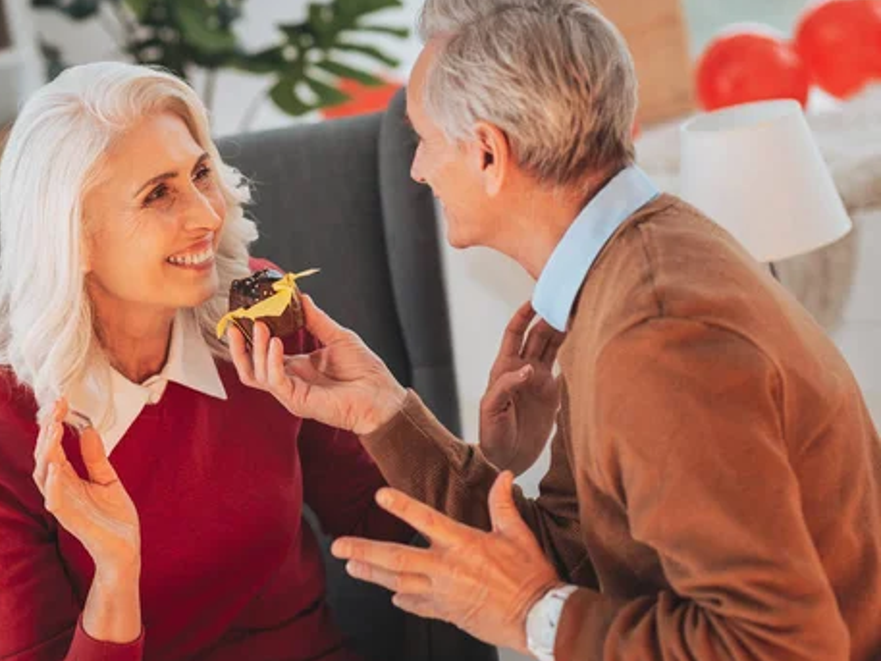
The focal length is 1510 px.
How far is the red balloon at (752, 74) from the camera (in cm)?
397.1
